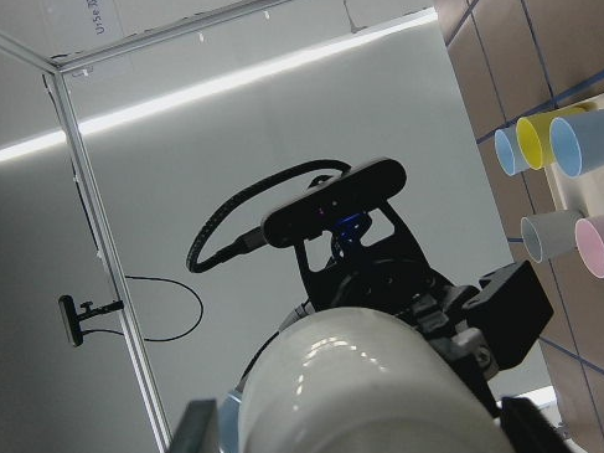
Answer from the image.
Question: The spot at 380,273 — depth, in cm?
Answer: Estimated at 30.0 centimetres.

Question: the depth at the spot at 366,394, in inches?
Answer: 5.2 inches, roughly.

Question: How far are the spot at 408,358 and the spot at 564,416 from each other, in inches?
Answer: Roughly 53.7 inches in a straight line.

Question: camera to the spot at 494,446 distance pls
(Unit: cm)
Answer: Roughly 12.7 centimetres from the viewpoint.

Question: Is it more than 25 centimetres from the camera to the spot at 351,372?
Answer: no

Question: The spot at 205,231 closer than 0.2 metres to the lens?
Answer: no

